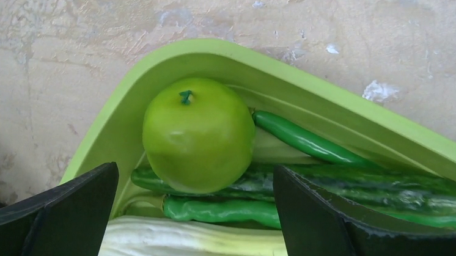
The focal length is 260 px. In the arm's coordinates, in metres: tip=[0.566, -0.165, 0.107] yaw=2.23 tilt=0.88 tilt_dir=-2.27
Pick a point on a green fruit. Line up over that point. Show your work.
Green fruit: pixel (197, 122)
Going straight down, the gripper lands at: (200, 165)
Gap right in the image ≈ 0.000 m
Gap up in the image ≈ 0.026 m
Image right, in the arm's axes = (cos(yaw), sin(yaw)) = (cos(2.23), sin(2.23)) = (-0.612, 0.790)
Image up, in the arm's axes = (-sin(yaw), cos(yaw)) = (-0.790, -0.612)
Move = gap right × image right + gap up × image up = 0.000 × (-0.612, 0.790) + 0.026 × (-0.790, -0.612) = (-0.021, -0.016) m
Goal = tip + move = (0.566, -0.165) + (-0.021, -0.016) = (0.545, -0.181) m
Distance to move = √((-0.021)² + (-0.016)²) = 0.026 m
Lined up before the move (within 0.02 m)? 0.026 ≥ 0.02, so no
